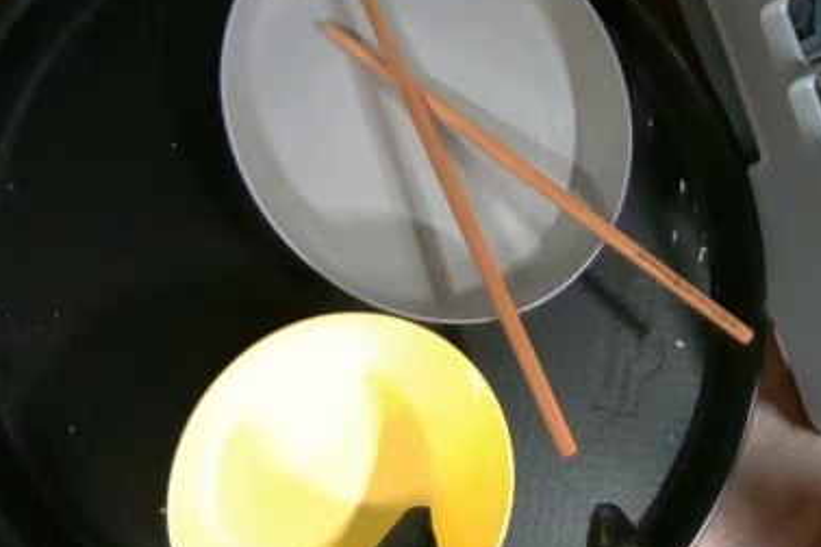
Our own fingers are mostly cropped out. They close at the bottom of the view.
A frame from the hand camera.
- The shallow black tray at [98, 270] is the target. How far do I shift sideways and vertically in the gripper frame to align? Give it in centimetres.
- 15.2 cm left / 3.2 cm down.
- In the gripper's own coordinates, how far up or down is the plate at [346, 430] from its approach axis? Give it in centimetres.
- 10.4 cm down.
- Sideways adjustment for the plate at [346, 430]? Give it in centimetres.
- 6.9 cm left.
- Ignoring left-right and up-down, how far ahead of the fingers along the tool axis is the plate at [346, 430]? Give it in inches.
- 6.3 in.
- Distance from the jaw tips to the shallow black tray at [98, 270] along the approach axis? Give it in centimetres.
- 16.1 cm.
